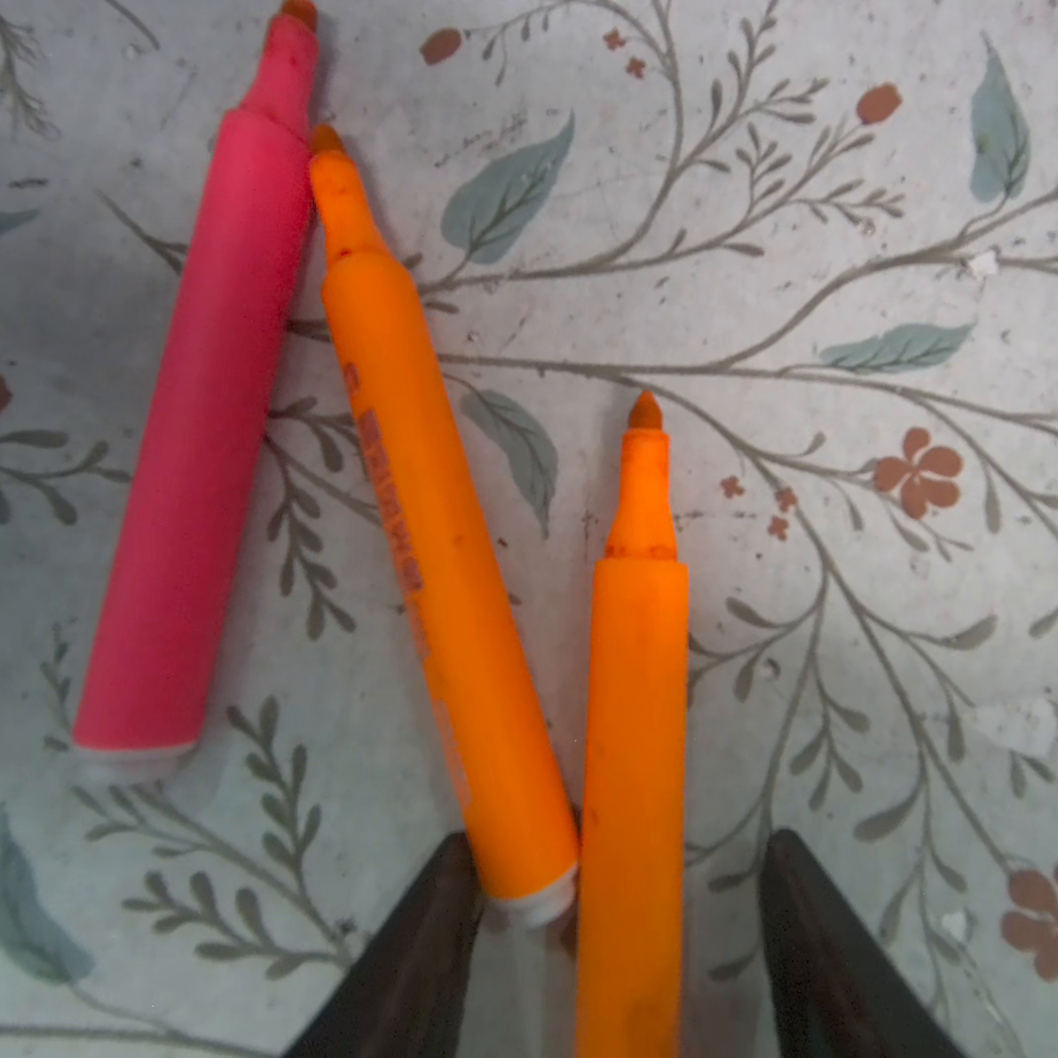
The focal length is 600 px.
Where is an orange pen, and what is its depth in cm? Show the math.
Pixel: (638, 656)
Edges: (587, 724), (685, 726)
Apparent size = sqrt((685 - 587)**2 + (726 - 724)**2) = 98 px
Actual size ~ 1.4 cm
Distance = focal length * actual size / apparent size = 600 * 1.4 / 98 = 8.6 cm
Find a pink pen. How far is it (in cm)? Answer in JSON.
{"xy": [177, 553], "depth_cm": 9.0}
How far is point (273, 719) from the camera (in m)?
0.100
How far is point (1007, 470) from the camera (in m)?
0.108
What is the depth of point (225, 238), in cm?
9.3
